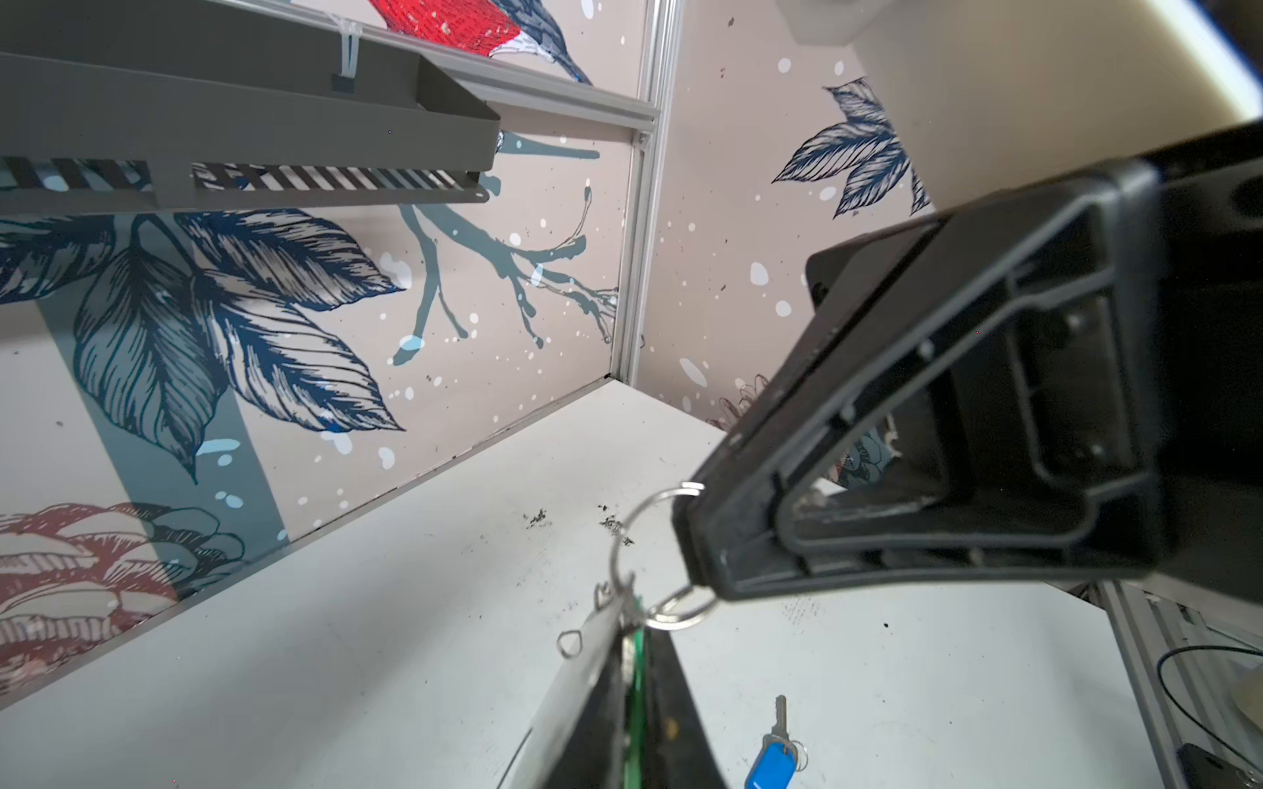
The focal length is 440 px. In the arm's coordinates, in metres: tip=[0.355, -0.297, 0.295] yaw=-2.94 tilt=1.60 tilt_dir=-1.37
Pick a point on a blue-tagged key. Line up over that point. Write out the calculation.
Blue-tagged key: pixel (778, 763)
Where the gripper would land: below the picture
Offset right in the picture ≈ 0.141 m
Offset up in the picture ≈ 0.120 m
Picture right, in the arm's axes = (cos(yaw), sin(yaw)) = (cos(-2.94), sin(-2.94)) = (-0.980, -0.200)
Picture up, in the arm's axes = (-sin(yaw), cos(yaw)) = (0.200, -0.980)
Move = offset right · picture right + offset up · picture up = 0.141 · (-0.980, -0.200) + 0.120 · (0.200, -0.980) = (-0.114, -0.146) m
Target = tip + move = (0.355, -0.297) + (-0.114, -0.146) = (0.241, -0.443) m
Distance to move = √((-0.114)² + (-0.146)²) = 0.185 m
Lined up before moving (within 0.02 m)? 0.185 ≥ 0.02, so no
